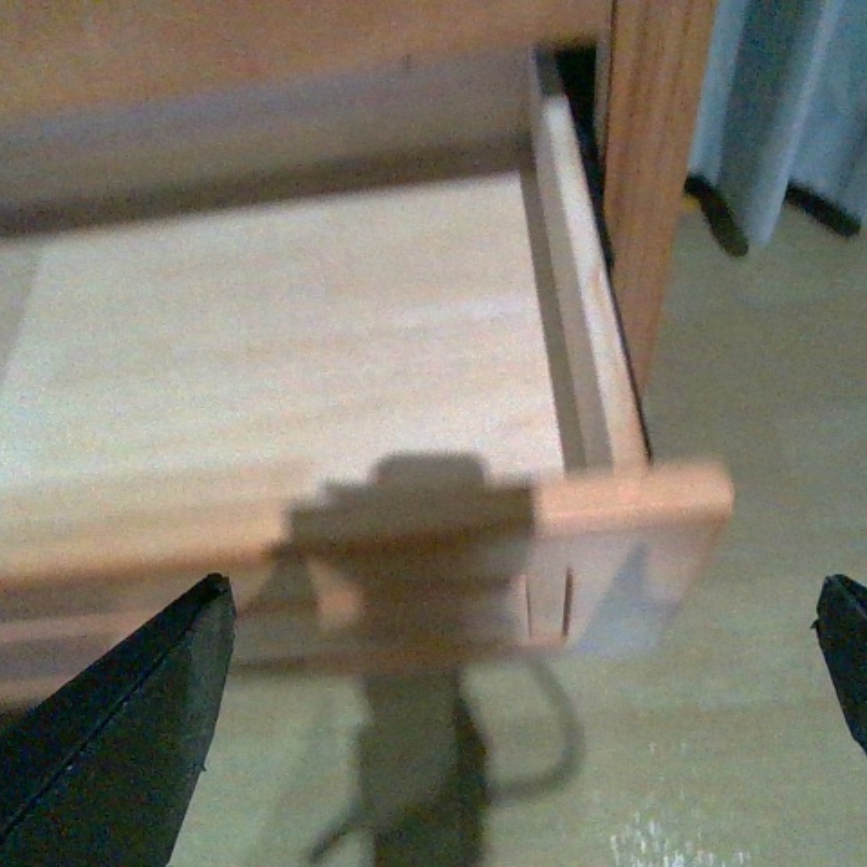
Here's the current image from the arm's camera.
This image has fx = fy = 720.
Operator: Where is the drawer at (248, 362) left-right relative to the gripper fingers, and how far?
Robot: left by 11.6 centimetres
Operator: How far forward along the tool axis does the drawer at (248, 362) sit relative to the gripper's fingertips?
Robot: 25.3 centimetres
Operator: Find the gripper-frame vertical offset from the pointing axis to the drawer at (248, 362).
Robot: down by 7.5 centimetres
